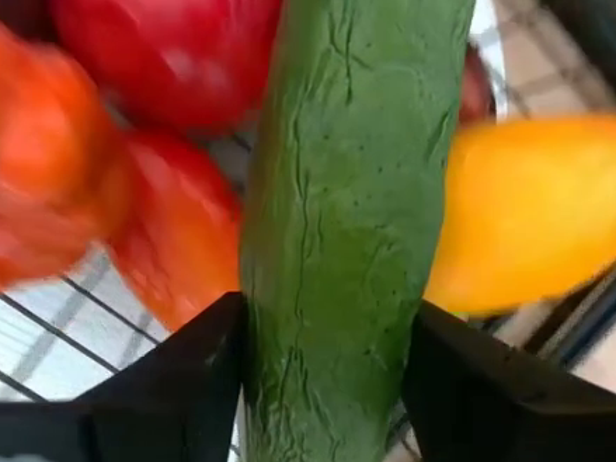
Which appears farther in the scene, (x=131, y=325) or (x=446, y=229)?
(x=131, y=325)

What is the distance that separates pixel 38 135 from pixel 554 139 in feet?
0.427

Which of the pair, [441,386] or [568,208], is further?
[568,208]

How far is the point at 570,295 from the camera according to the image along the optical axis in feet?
0.856

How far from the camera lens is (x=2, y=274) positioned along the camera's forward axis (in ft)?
0.366

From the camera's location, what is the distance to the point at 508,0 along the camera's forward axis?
22.9 cm

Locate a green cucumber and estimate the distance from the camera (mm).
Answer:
[345, 215], 80 mm

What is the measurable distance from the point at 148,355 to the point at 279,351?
25 mm

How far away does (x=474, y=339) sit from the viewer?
8.0cm

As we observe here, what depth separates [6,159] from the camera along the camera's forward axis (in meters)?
0.093

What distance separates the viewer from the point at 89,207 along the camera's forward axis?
0.108 meters

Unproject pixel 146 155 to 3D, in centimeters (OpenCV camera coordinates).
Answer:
(-5.2, -2.4, 14.3)

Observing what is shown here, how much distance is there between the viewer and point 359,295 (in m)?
0.084

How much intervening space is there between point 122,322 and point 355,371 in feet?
0.534

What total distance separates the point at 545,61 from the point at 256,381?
0.230m

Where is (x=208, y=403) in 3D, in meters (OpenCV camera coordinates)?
(-0.015, 0.026, 0.068)

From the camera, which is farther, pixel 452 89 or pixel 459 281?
pixel 459 281

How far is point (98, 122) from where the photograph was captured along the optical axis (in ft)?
0.345
